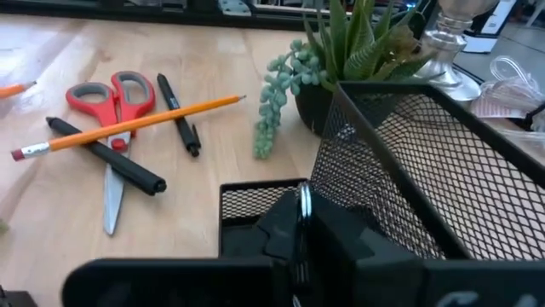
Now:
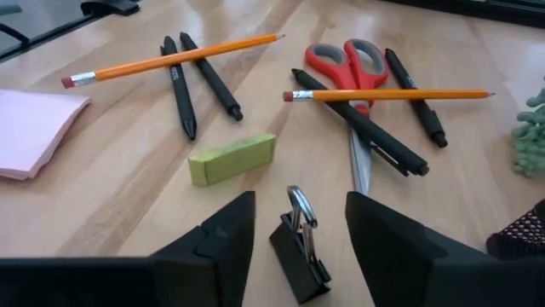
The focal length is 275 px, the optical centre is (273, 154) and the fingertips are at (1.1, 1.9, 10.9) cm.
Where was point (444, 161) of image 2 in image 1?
[198, 167]
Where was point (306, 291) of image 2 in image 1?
out of view
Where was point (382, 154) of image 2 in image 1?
[132, 181]
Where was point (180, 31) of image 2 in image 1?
out of view
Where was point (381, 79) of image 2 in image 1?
[144, 107]
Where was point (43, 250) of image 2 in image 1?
out of view
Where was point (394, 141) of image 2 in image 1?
[138, 167]
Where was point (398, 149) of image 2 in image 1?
[140, 174]
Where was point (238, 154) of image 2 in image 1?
out of view
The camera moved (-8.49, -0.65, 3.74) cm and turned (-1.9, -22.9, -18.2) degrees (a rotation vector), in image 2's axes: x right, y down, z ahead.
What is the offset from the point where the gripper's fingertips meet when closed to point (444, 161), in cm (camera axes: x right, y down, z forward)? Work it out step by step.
In image 1: (198, 167)
Lens distortion: small
Without the rotation = (198, 167) rotated by (1.9, 22.9, 18.2) degrees = (309, 151)
Disparity in x = 309 - 444 = -135 px
Pixels from centre = 309 - 273 = 36 px
Depth = (focal length · move right - pixels from centre · move ahead) / disparity = (275 · (-8.49) - 36 · 3.74) / (-135) = (-2334.75 - 134.64) / (-135) = -2469.39 / (-135) = 18.3 cm
Right of the camera = (x - centre x) · depth / focal length = (444 - 273) · 18.3 / 275 = 11.4 cm
Down from the camera = (y - centre y) · depth / focal length = (161 - 154) · 18.3 / 275 = 0.5 cm
Offset = (right, down, depth) - fingertips = (11.4, 0.5, 18.3) - (1.1, 1.9, 10.9) = (10.3, -1.4, 7.4) cm
Is that point where the fingertips would close? no
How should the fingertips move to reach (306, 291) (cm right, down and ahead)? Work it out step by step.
In image 1: out of view, so can't triangulate
Estimated depth ≈ 10.9 cm
Right of the camera = (x - centre x) · depth / focal length = (306 - 273) · 10.9 / 275 = 1.3 cm
Down from the camera = (y - centre y) · depth / focal length = (291 - 154) · 10.9 / 275 = 5.4 cm
Offset = (right, down, depth) - fingertips = (1.3, 5.4, 10.9) - (1.1, 1.9, 10.9) = (0.2, 3.5, 0.0) cm
Is that point where the fingertips would close? no
